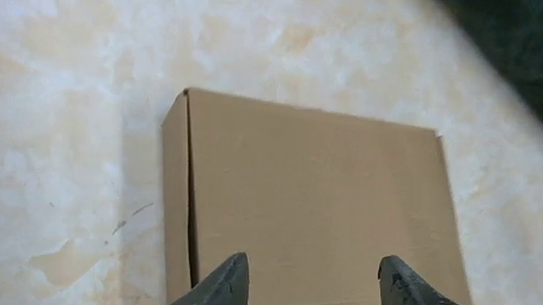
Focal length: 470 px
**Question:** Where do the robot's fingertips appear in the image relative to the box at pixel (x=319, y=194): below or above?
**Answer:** below

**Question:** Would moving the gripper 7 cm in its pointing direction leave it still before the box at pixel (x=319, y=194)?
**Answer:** yes

